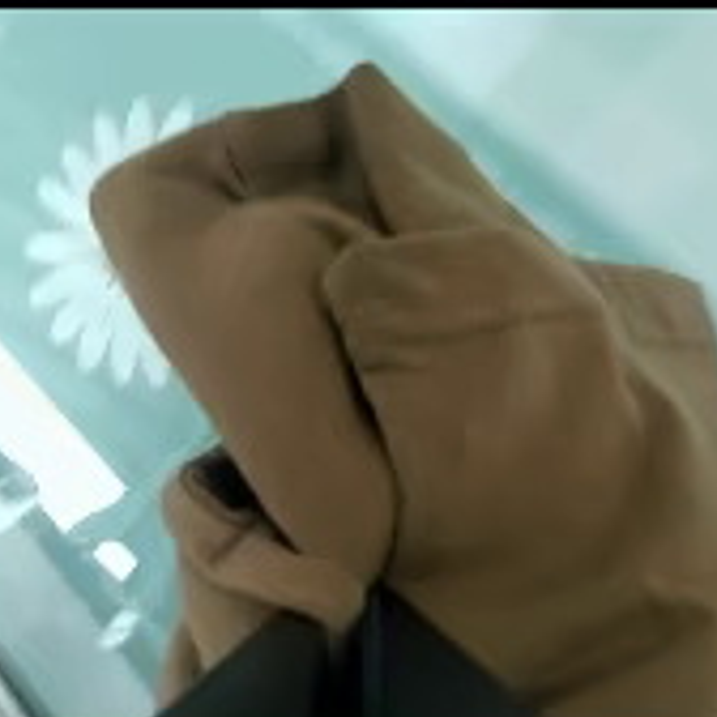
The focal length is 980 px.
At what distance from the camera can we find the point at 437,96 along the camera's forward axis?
382 mm

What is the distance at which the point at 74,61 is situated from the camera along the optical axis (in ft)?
1.482

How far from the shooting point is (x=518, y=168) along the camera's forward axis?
14.41 inches

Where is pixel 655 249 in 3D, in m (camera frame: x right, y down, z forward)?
(0.103, -0.038, 0.345)

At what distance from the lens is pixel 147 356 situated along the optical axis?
426 mm

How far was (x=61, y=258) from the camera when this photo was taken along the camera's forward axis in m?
0.447

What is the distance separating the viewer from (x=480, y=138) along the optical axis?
373 millimetres

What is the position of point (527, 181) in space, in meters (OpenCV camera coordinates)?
(0.062, -0.065, 0.364)

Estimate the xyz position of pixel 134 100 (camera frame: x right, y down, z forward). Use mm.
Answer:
(-99, -113, 436)

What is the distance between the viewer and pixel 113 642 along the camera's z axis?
1.401ft

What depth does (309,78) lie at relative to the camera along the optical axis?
0.403 m

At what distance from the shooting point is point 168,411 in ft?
1.377
